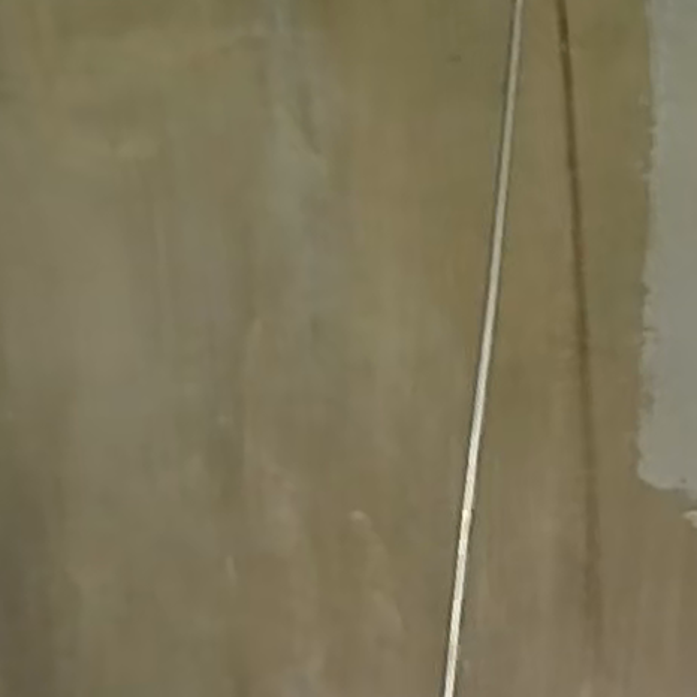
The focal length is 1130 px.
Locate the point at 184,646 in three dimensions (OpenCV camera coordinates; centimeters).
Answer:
(-11.2, 20.5, 77.0)

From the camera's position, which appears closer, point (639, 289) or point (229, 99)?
point (639, 289)

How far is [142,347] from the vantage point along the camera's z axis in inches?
28.91

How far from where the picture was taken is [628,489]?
599 millimetres

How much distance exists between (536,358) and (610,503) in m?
0.09

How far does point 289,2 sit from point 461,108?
0.11 metres

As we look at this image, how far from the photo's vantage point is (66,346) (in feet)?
2.50

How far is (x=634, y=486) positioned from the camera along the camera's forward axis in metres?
0.60

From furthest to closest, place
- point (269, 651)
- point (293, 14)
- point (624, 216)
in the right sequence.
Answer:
point (269, 651) > point (293, 14) > point (624, 216)

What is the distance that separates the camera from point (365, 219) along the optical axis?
63.4 centimetres

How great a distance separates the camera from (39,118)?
0.73 m

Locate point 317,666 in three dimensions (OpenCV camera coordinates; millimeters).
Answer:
(-20, 205, 719)

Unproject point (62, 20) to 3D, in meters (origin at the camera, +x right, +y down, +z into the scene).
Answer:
(-0.168, -0.192, 0.700)

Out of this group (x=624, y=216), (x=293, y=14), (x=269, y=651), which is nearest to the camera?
(x=624, y=216)

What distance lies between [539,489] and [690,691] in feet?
0.46

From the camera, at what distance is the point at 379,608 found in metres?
0.69

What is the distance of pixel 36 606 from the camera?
82.1cm

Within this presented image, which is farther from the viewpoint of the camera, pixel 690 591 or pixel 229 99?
pixel 229 99

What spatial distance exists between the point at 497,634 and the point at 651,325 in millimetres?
208

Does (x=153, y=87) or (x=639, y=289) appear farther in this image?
(x=153, y=87)

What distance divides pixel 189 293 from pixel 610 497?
0.29 metres

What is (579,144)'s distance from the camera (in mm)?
570

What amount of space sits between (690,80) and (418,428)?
237mm
